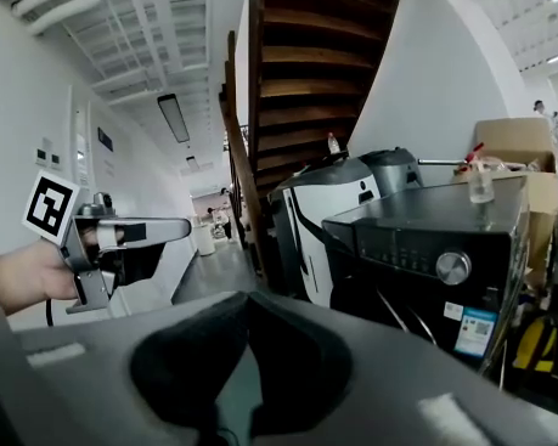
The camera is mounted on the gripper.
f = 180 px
[INFO] which nearer the point at (x=252, y=181) or the point at (x=385, y=209): The point at (x=385, y=209)
[INFO] further back: the point at (x=193, y=205) or the point at (x=287, y=175): The point at (x=193, y=205)
[INFO] the point at (x=358, y=254) observed depth: 0.6 m
[INFO] distance from the point at (x=385, y=209) to the point at (x=193, y=205): 5.0 m
[INFO] the point at (x=153, y=201) depth from viewpoint: 2.2 m
